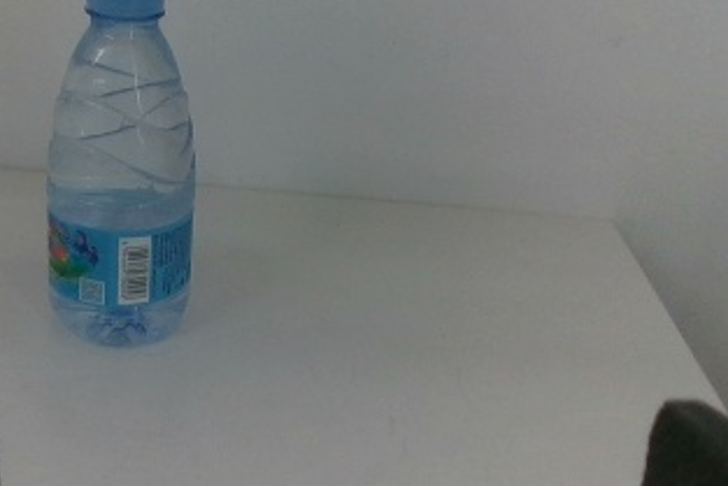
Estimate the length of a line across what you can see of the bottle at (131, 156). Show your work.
Actual span: about 6.2 cm
Edge pixels: (50, 156), (194, 156)
Apparent span = 194 - 50 = 144 px
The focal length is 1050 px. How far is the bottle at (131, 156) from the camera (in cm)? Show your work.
Distance = focal length * actual span / apparent span = 1050 * 6.2 / 144 = 45.2 cm
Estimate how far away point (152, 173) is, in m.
0.450
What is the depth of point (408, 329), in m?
0.522
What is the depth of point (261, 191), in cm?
65.9
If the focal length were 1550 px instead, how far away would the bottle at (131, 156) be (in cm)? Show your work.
Distance = focal length * actual span / apparent span = 1550 * 6.2 / 144 = 66.7 cm
